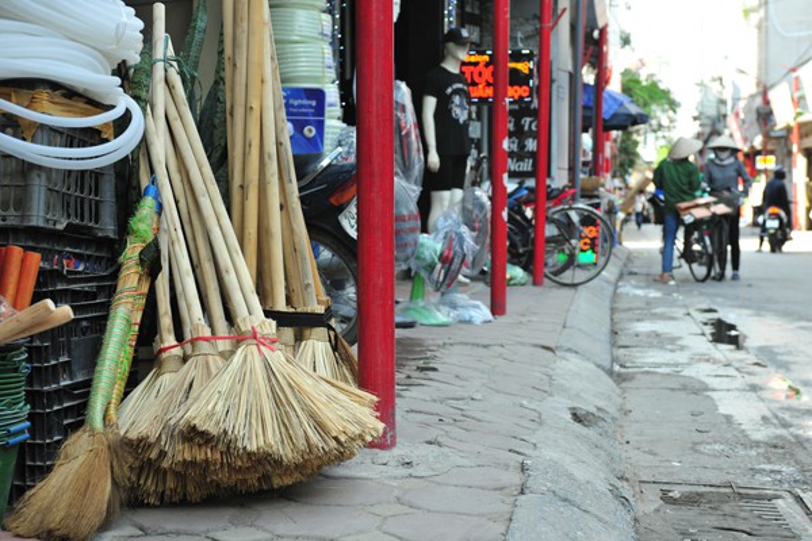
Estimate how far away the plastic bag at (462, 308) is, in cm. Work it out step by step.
Opposite edges: (439, 307), (491, 313)
True span ≈ 36.1 cm
Apparent span = √((491 - 439)² + (313 - 307)²) = 52 px
Focal length ≈ 1120 px
Distance = focal length · true span / apparent span = 1120 · 36.1 / 52 = 777.5 cm
